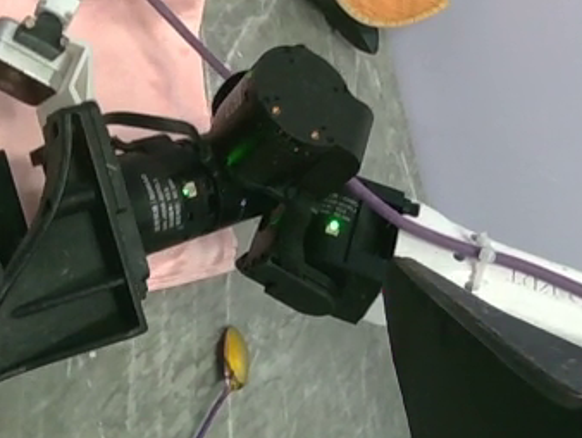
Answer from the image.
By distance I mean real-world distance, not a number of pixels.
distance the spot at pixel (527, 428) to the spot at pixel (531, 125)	85 cm
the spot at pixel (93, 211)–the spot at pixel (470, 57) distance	72 cm
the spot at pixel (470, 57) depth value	90 cm
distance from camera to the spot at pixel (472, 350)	10 cm
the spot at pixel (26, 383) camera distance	39 cm
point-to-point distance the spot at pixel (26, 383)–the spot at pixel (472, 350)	35 cm
